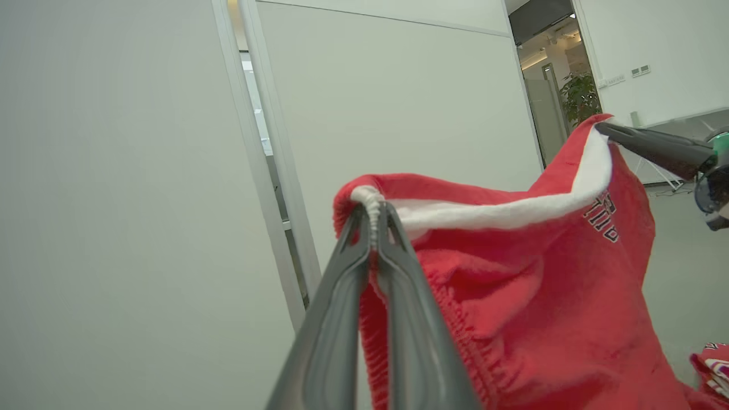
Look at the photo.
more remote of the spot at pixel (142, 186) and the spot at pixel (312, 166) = the spot at pixel (312, 166)
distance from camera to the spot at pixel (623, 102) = 3.41m
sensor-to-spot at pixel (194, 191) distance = 0.50m
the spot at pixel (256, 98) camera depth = 0.57m
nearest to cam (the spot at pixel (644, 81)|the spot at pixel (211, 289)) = the spot at pixel (211, 289)
